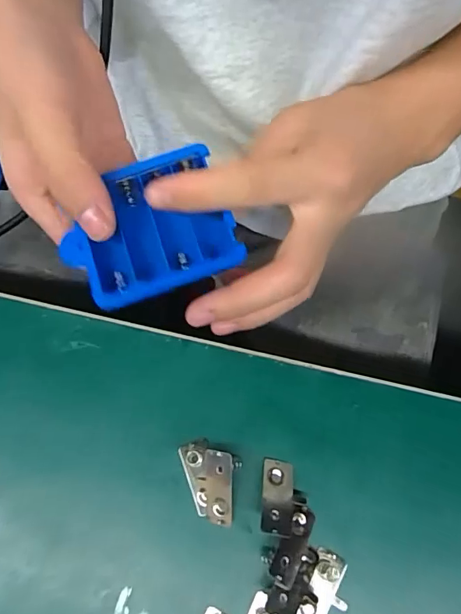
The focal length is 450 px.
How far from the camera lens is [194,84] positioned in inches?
12.37

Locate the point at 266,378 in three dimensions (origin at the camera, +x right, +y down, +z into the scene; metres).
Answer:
(0.016, 0.032, 0.202)

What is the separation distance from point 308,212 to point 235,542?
14.6 cm

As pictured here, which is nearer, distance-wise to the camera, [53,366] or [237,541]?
[237,541]

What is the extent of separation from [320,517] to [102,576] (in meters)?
0.091

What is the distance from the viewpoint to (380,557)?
0.181 meters

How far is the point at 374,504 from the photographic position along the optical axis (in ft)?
0.614

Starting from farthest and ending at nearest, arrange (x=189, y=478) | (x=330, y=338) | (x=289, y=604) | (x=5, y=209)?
(x=5, y=209) > (x=330, y=338) > (x=189, y=478) > (x=289, y=604)

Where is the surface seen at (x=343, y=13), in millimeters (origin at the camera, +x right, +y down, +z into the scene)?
(62, -162, 245)

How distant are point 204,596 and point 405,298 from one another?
0.236 meters

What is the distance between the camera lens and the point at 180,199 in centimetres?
19.3

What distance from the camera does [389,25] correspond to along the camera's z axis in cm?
20.1

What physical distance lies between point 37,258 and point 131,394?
183 mm

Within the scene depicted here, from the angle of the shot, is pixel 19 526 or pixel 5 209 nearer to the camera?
pixel 19 526

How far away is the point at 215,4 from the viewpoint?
10.11 inches

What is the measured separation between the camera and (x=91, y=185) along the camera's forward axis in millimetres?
193

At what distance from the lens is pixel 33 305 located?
8.34 inches

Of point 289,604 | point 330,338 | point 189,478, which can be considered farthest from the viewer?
point 330,338

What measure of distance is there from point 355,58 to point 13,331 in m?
0.211

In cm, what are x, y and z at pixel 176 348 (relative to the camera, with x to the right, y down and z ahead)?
(-2.5, 1.9, 20.7)

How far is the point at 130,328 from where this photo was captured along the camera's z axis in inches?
8.25

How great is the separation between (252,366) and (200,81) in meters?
0.217

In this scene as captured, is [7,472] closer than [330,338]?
Yes
